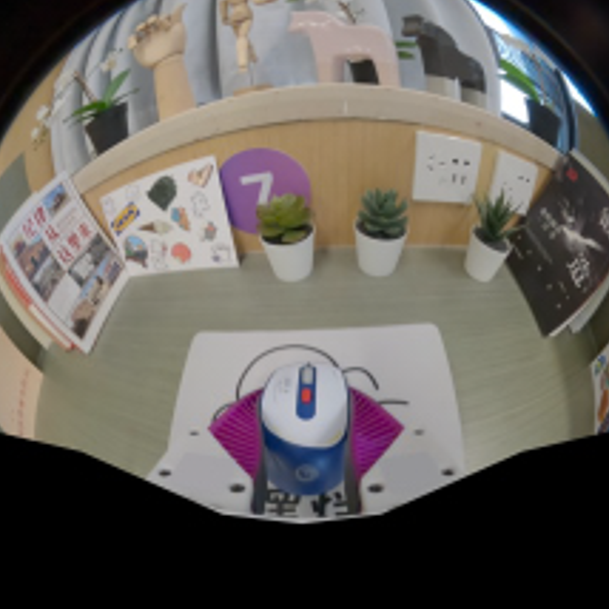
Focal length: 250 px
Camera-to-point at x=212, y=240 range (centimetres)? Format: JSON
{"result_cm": 30.0}
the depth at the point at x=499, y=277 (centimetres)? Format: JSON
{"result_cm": 26.6}
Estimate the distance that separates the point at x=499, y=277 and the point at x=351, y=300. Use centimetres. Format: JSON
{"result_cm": 22.4}
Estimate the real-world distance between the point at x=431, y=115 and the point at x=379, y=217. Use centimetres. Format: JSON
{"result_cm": 13.7}
